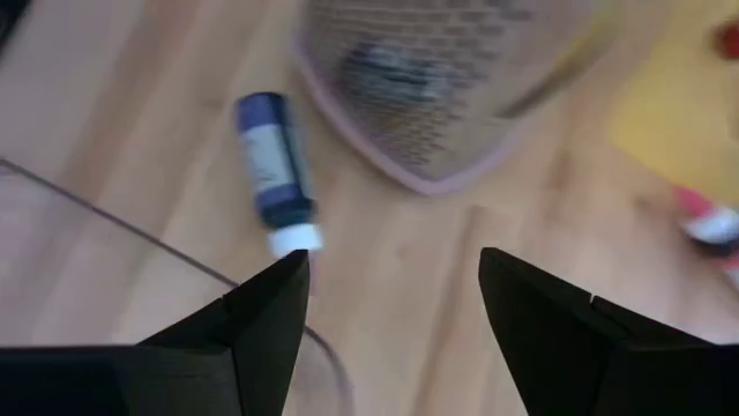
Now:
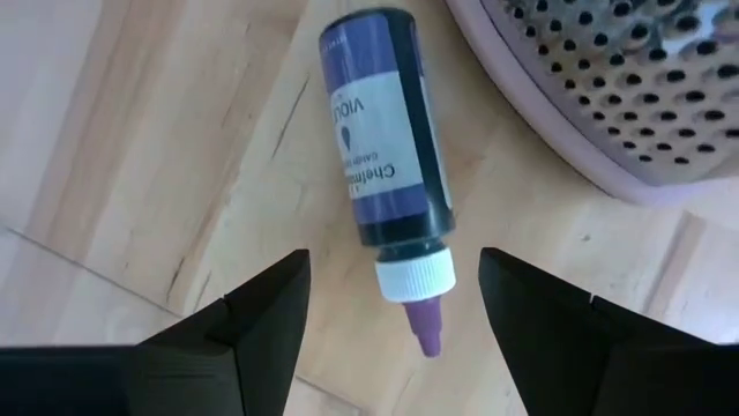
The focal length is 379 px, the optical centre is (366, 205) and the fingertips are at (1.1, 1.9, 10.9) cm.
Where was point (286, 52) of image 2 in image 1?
[216, 120]
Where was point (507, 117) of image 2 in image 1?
[351, 153]
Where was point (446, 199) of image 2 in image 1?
[307, 194]
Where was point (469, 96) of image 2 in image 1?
[327, 142]
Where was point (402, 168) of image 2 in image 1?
[278, 174]
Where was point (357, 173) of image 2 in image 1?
[254, 180]
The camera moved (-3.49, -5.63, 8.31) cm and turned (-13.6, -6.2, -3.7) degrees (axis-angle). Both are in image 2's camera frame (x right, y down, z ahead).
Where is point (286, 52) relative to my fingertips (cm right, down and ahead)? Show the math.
In image 1: (216, 120)
Lens distortion: small
Corrected for the turn = (216, 120) rotated by (13.6, 6.2, 3.7) degrees = (260, 14)
Parallax in y = 14 − 52 = -38 px
Pixels from centre = 14 − 205 = -191 px
Depth = (focal length × move down − pixels from centre × move ahead) ÷ parallax = (379 × (-5.63) − (-191) × 8.31) ÷ (-38) = (-2133.77 − (-1587.21)) ÷ (-38) = -546.56 ÷ (-38) = 14.4 cm
Right of the camera = (x − centre x) × depth ÷ focal length = (286 − 366) × 14.4 ÷ 379 = -3.0 cm
Down from the camera = (y − centre y) × depth ÷ focal length = (52 − 205) × 14.4 ÷ 379 = -5.8 cm
Offset = (right, down, depth) − fingertips = (-3.0, -5.8, 14.4) − (1.1, 1.9, 10.9) = (-4.1, -7.7, 3.5) cm
Is that point where the fingertips would close? no
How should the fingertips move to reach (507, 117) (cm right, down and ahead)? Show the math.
In image 1: (351, 153)
Lens distortion: small
Corrected for the turn = (351, 153) rotated by (13.6, 6.2, 3.7) degrees = (399, 57)
Parallax in x = 399 − 507 = -108 px
Pixels from centre = 399 − 366 = 33 px
Depth = (focal length × move right − pixels from centre × move ahead) ÷ parallax = (379 × (-3.49) − 33 × 8.31) ÷ (-108) = (-1322.71 − 274.23) ÷ (-108) = -1596.94 ÷ (-108) = 14.8 cm
Right of the camera = (x − centre x) × depth ÷ focal length = (507 − 366) × 14.8 ÷ 379 = 5.5 cm
Down from the camera = (y − centre y) × depth ÷ focal length = (117 − 205) × 14.8 ÷ 379 = -3.4 cm
Offset = (right, down, depth) − fingertips = (5.5, -3.4, 14.8) − (1.1, 1.9, 10.9) = (4.4, -5.3, 3.9) cm
Is that point where the fingertips would close? no
